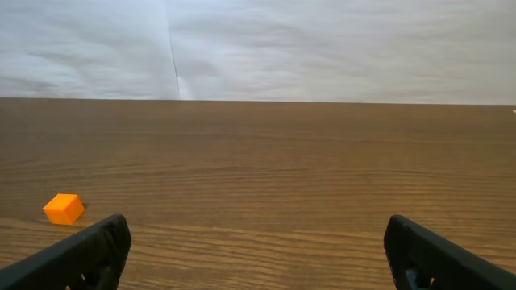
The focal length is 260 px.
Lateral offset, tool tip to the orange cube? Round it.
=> 23 cm to the left.
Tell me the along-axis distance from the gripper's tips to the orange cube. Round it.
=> Roughly 16 cm.
